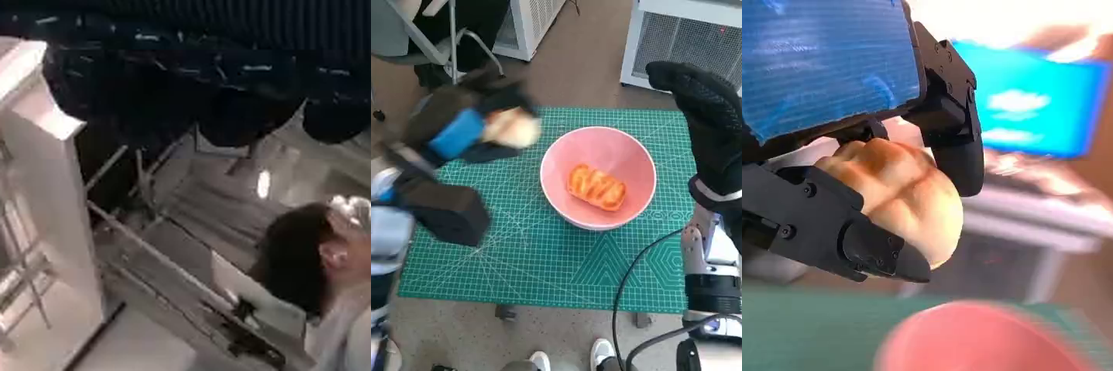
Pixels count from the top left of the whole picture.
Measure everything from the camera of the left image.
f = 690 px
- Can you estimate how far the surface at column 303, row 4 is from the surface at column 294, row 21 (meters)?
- 0.002 meters
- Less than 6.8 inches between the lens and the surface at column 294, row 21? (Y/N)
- Y
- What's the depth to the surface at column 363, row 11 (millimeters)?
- 67 millimeters
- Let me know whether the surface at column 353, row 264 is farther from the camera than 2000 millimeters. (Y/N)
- N
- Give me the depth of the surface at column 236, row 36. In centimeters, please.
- 7.3 centimeters
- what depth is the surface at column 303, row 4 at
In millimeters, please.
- 69 millimeters
